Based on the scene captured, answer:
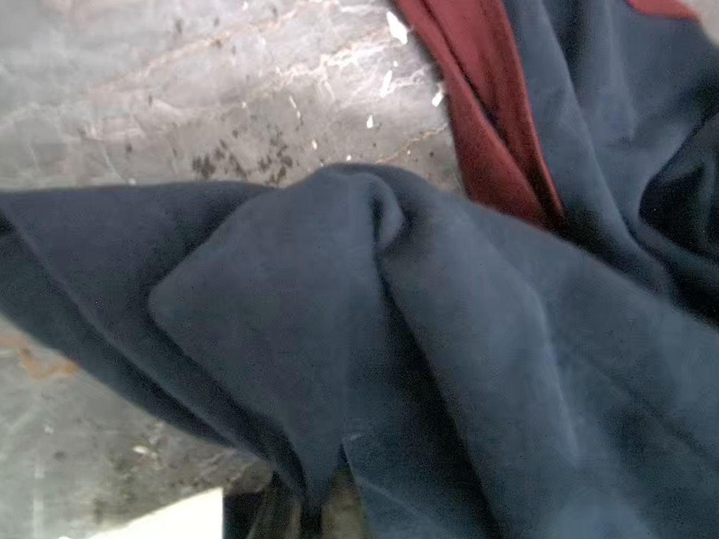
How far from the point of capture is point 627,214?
145 millimetres

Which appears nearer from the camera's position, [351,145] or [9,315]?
[9,315]

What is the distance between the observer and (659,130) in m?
0.158

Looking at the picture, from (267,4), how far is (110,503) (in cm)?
13.9

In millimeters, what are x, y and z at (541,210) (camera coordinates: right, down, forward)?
(61, -19, 135)

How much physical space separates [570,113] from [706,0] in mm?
106

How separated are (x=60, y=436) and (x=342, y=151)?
0.108 m

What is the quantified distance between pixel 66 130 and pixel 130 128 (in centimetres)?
1.5

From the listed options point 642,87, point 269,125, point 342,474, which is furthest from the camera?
point 642,87

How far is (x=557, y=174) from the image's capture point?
136 mm

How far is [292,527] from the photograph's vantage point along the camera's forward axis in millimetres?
67

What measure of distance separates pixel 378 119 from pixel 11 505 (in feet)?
0.471

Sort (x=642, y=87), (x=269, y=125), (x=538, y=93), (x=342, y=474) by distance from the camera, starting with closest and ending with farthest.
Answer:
(x=342, y=474) → (x=269, y=125) → (x=538, y=93) → (x=642, y=87)

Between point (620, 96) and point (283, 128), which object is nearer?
point (283, 128)

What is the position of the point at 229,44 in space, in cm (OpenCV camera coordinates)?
(-3.7, -6.0, 9.9)

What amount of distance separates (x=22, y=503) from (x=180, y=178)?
0.291 ft

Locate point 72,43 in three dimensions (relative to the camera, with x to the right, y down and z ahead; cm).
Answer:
(-7.3, -5.4, 8.3)

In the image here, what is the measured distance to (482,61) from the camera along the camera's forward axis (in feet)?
0.427

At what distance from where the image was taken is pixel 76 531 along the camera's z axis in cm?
9.0

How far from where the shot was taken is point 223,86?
0.326 ft

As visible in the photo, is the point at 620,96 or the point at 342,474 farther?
the point at 620,96

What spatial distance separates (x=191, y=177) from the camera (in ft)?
0.318

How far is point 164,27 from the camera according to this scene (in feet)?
0.302
